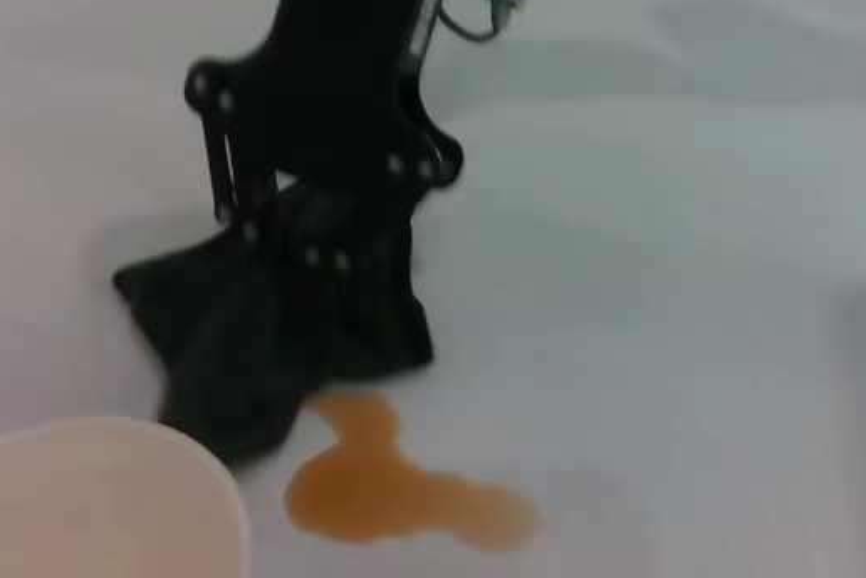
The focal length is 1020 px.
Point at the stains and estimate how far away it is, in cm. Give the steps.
Location: (401, 499)
Edges: (315, 456), (541, 514)
Span in pixels = sqrt((541 - 315)^2 + (514 - 456)^2) = 233 px
Real span ≈ 7.2 cm
Distance = focal length * real span / span in pixels = 1020 * 7.2 / 233 = 31.5 cm
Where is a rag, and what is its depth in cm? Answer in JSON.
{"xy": [267, 335], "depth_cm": 33.1}
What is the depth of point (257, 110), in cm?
31.9
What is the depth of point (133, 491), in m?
0.214
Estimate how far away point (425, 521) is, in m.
0.304
